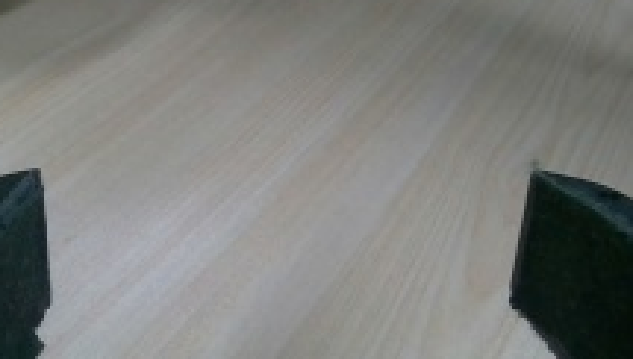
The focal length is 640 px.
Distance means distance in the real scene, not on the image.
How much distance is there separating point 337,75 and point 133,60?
79mm

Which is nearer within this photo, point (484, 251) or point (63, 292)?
point (63, 292)

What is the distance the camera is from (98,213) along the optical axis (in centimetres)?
17.7

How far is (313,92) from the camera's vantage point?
0.240 metres

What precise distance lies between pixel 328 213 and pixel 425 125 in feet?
0.212

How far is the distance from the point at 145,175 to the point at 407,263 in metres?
0.085

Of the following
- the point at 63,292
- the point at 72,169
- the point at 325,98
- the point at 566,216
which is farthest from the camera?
the point at 325,98

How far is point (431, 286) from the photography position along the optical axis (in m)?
0.200

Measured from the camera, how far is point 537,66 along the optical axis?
0.981ft

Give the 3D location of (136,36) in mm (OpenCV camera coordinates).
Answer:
(-67, -53, 230)

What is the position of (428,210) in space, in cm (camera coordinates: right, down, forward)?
(3.6, 1.0, 22.0)

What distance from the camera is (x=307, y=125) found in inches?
8.99

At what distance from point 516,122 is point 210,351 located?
0.535 feet

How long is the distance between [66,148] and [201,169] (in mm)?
42

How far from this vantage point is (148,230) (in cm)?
17.9

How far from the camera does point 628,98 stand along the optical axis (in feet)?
0.999

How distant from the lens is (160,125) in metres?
0.206

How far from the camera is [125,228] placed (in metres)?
0.177

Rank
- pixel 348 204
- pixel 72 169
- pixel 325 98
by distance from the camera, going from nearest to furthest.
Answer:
pixel 72 169 < pixel 348 204 < pixel 325 98

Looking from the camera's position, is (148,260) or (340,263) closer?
(148,260)

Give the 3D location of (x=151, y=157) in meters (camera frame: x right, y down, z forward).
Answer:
(-0.052, -0.007, 0.196)

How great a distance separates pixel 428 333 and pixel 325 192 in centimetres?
5.4

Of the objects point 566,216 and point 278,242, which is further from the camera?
point 278,242
